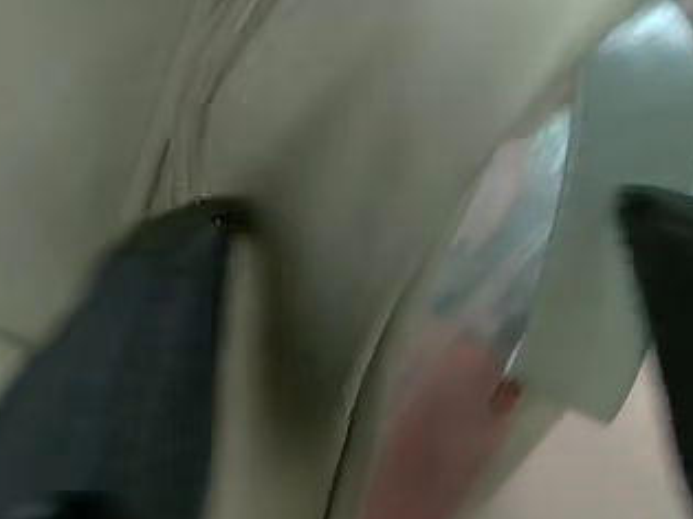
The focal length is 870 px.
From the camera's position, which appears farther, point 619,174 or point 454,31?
point 619,174

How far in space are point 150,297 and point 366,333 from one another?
2.8 centimetres

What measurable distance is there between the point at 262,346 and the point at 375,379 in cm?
1.5

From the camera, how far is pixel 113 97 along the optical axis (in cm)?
10.5

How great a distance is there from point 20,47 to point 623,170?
0.255 feet

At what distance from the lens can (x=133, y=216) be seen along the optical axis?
0.109 m

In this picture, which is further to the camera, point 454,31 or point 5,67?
point 5,67

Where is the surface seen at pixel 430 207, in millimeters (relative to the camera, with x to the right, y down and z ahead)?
(9, -5, 88)

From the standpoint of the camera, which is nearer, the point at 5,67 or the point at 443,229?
the point at 443,229

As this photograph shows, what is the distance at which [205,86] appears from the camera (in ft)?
0.330

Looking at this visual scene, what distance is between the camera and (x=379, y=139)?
0.296ft

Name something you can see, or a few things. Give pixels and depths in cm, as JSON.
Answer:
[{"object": "webbing strap", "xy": [628, 152], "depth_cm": 10.6}]

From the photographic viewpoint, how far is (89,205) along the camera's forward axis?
11.1 centimetres

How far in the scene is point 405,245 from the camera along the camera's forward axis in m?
0.090

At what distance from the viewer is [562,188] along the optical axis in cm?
10.6

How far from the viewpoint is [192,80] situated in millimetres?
101

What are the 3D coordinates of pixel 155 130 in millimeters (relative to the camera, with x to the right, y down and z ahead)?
(-23, -16, 104)
